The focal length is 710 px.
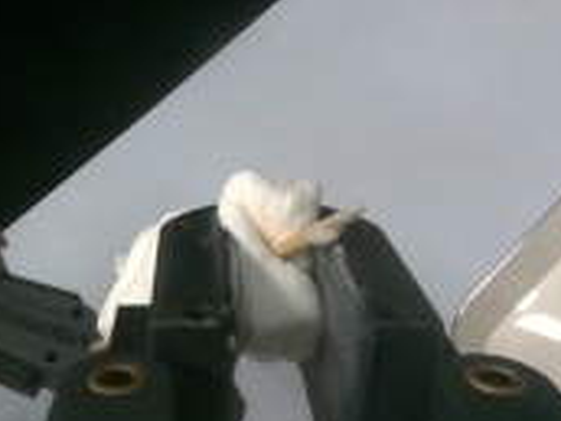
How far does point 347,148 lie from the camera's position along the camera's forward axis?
16.22 inches

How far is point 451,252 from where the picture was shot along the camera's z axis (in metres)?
0.331

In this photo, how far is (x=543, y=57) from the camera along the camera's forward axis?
15.55 inches

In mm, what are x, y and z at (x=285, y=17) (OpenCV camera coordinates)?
(2, -146, 549)

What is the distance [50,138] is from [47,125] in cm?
2.0

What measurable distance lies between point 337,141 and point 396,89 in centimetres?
4.7

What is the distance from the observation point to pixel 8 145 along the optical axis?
958 mm

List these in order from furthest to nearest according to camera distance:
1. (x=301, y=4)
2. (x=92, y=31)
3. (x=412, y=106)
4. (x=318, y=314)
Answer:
(x=92, y=31)
(x=301, y=4)
(x=412, y=106)
(x=318, y=314)

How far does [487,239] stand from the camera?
32.7 cm

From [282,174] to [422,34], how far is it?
0.425 feet

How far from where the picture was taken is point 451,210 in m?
0.348

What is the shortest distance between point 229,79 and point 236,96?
0.024 meters

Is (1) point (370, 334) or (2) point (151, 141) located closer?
(1) point (370, 334)

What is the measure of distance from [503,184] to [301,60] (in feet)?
0.648

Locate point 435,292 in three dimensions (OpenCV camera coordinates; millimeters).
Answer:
(66, 36, 319)

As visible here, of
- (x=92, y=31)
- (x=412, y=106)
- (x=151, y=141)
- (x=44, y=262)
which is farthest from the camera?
(x=92, y=31)

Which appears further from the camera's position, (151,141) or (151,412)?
(151,141)

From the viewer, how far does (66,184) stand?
52.3cm

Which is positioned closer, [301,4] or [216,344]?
[216,344]

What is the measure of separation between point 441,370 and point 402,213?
287 mm

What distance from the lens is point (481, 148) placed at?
1.208 ft

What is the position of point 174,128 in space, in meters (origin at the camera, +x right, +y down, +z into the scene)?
(-0.078, -0.059, 0.511)

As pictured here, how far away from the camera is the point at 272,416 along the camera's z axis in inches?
12.14
